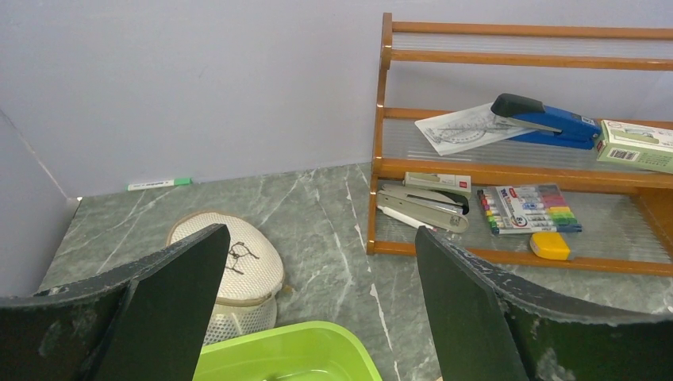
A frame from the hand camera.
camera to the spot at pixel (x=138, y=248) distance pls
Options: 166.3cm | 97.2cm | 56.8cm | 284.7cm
56.8cm
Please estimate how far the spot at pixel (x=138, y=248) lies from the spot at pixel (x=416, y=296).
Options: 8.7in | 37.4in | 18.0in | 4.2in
18.0in
